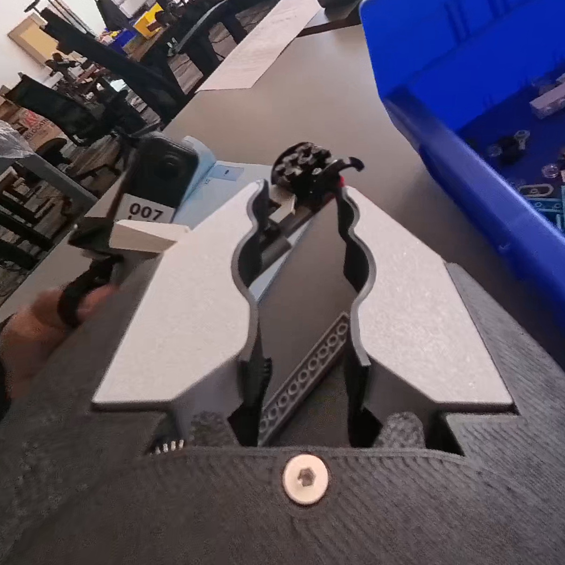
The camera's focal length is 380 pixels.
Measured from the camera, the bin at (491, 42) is 0.193 meters away.
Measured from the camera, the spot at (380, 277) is 0.089 meters away.
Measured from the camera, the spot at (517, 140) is 0.194 meters away.
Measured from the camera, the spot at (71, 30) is 1.040 meters away.
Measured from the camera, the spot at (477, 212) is 0.146 meters away.
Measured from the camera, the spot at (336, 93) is 0.351 meters away.
